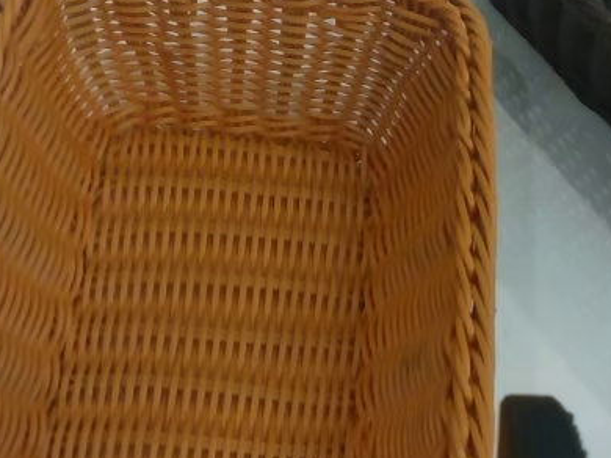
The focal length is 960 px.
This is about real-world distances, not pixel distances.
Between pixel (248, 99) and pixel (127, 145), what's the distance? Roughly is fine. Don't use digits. six centimetres
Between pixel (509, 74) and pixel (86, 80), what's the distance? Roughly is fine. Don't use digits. twenty-two centimetres
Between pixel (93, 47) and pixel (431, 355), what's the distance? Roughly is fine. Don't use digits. twenty-one centimetres
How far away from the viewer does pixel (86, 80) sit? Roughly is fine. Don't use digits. forty-four centimetres
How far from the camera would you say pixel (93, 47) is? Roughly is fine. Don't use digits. forty-four centimetres
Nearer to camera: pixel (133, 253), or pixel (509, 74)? pixel (133, 253)
